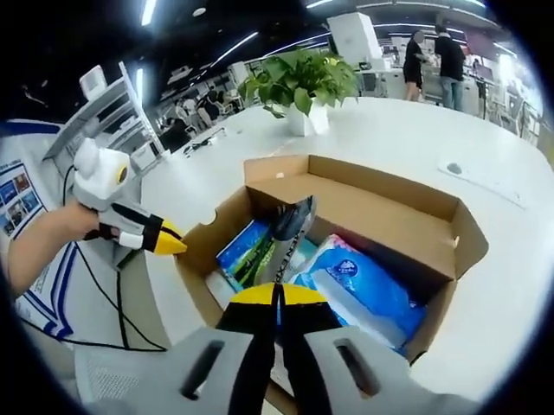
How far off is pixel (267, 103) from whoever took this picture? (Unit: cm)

Pixel (267, 103) sits about 52.2 centimetres away.

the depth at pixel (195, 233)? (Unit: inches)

It's 9.5 inches away.

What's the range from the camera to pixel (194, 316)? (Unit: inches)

Estimated at 9.0 inches.

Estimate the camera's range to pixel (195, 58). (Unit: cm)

Somewhere near 377.5 centimetres.

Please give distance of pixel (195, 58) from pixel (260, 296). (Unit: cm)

It's about 631.0 centimetres.

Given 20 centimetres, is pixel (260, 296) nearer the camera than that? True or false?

True

